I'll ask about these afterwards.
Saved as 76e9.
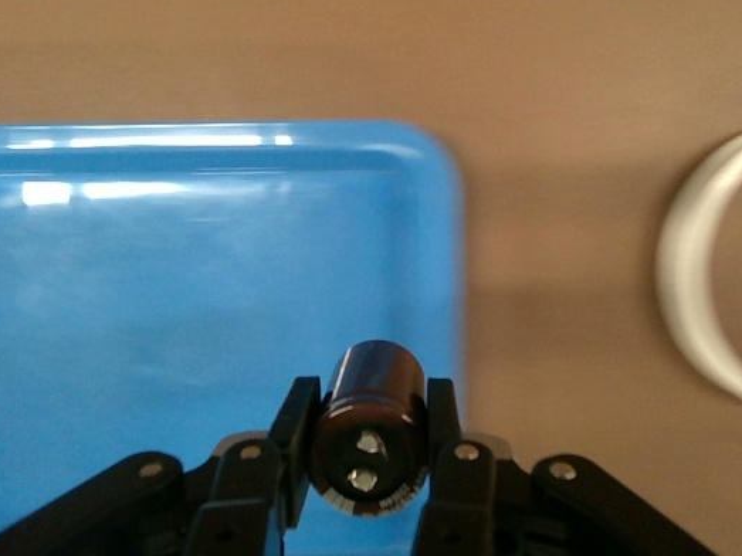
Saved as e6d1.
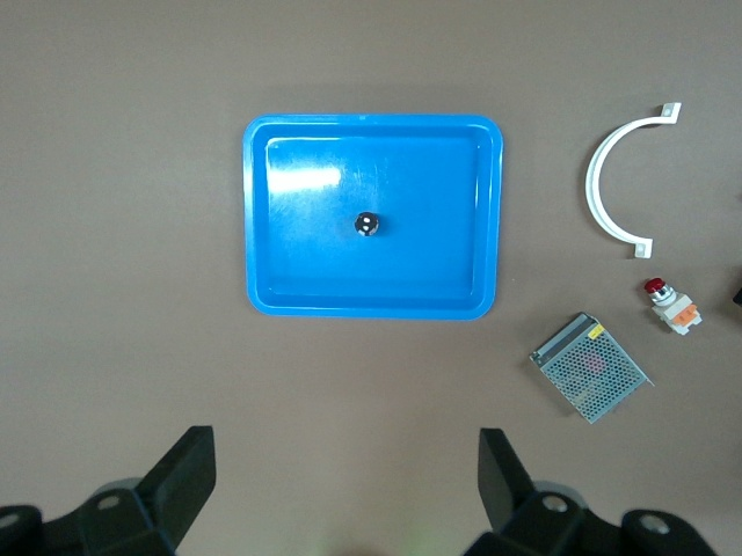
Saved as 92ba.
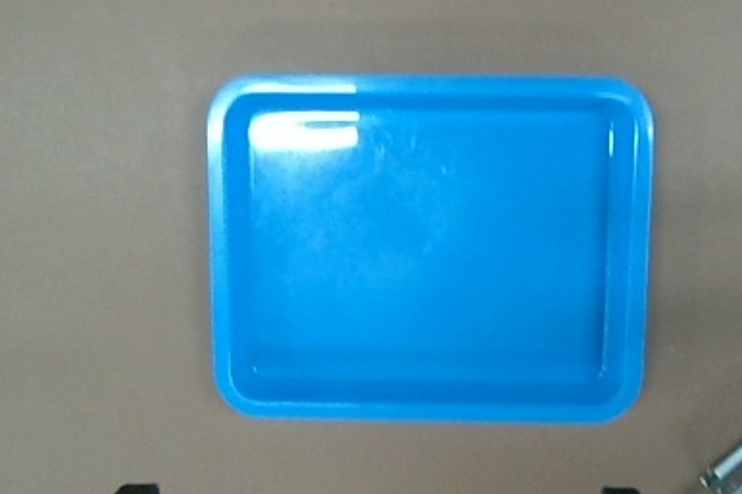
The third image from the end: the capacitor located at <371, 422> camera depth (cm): 13
